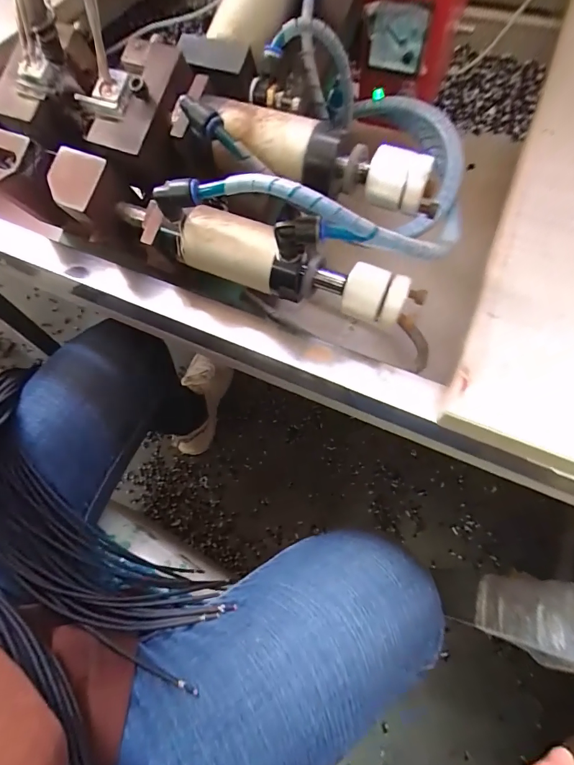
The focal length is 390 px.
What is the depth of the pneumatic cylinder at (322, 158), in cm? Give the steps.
Edges: (211, 145), (430, 194)
Actual size ≈ 12.2 cm
Apparent size = √((430 − 211)² + (194 − 145)²) = 224 px
Depth = focal length × actual size / apparent size = 390 × 12.2 / 224 = 21.2 cm
